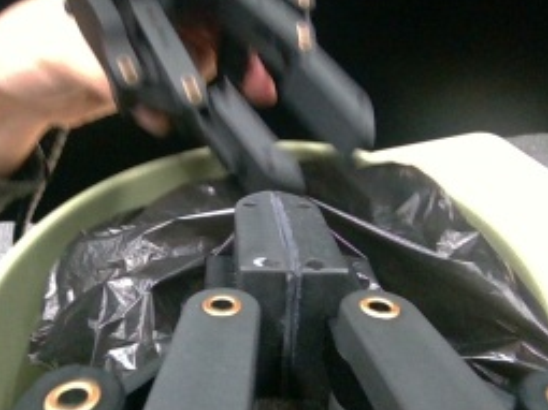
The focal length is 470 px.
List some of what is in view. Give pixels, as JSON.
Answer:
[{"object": "bag", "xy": [125, 282]}]

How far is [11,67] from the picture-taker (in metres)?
0.251

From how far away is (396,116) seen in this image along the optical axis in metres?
1.418

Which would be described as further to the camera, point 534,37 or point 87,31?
point 534,37

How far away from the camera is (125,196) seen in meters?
0.249

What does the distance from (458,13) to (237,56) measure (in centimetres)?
124.8

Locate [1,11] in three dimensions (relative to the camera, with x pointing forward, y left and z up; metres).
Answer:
(0.986, 0.619, 0.439)

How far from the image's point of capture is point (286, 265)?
0.081m

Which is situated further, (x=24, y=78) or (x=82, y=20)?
(x=24, y=78)

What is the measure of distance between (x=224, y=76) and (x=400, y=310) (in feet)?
0.604

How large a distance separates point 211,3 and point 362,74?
3.855ft

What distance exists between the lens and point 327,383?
0.084m

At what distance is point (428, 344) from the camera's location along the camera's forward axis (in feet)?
0.215

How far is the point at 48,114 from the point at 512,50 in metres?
1.411

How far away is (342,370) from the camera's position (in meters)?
0.075

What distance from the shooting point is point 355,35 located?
4.079 ft

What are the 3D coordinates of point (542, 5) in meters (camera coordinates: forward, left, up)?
(1.312, -0.712, 0.536)

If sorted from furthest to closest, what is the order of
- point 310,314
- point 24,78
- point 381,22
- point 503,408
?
point 381,22 > point 24,78 > point 310,314 > point 503,408
